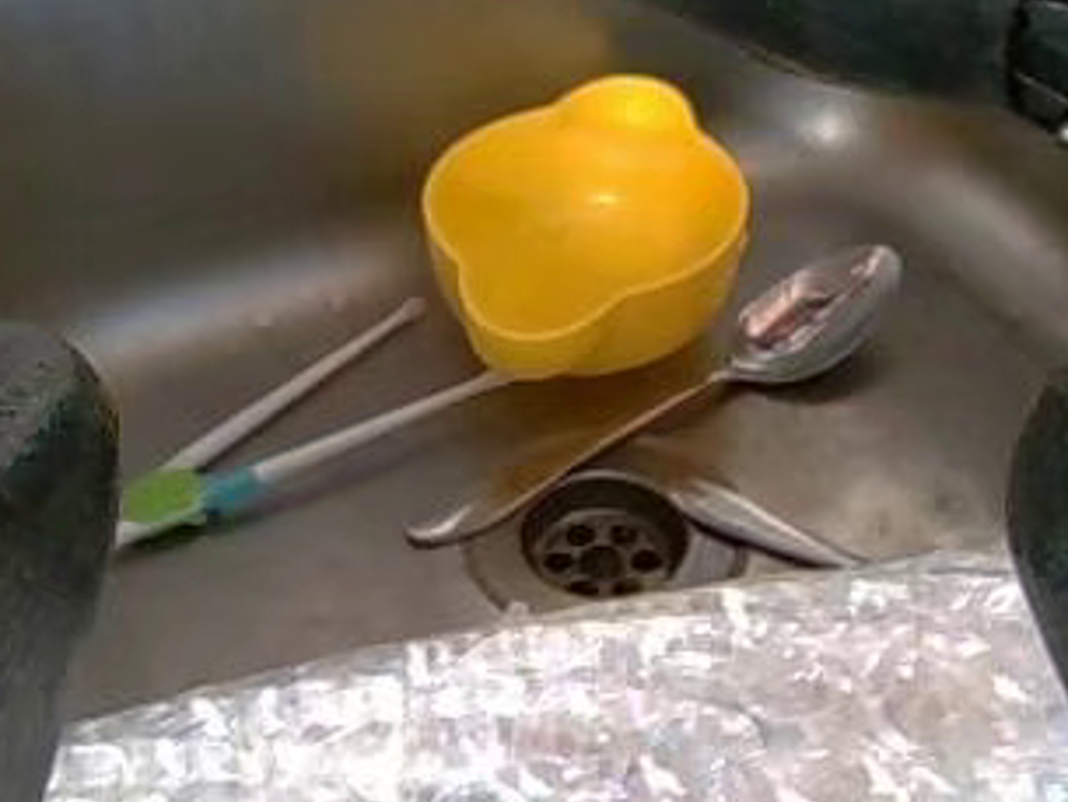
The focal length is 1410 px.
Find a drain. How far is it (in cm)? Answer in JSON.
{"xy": [604, 537], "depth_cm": 43.5}
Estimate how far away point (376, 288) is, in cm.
50.3
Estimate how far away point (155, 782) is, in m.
0.13
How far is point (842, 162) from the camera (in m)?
0.54
